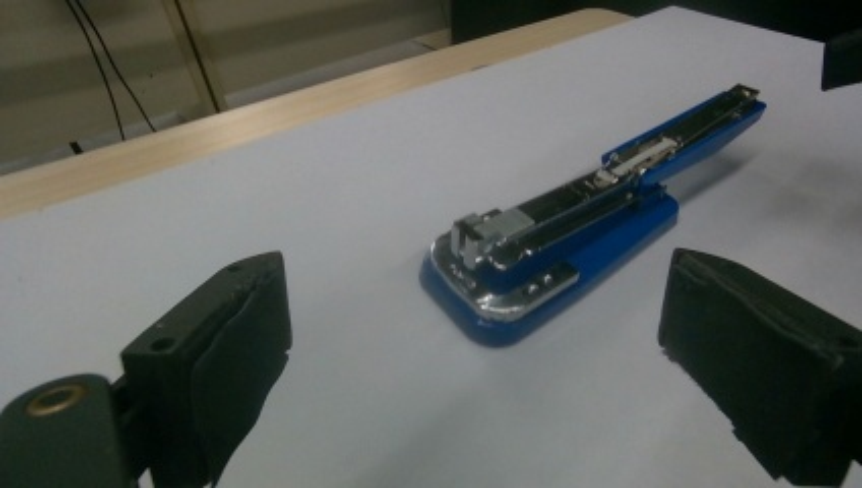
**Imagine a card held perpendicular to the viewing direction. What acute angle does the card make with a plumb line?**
44 degrees.

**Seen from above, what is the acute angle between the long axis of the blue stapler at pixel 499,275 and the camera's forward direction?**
60 degrees.

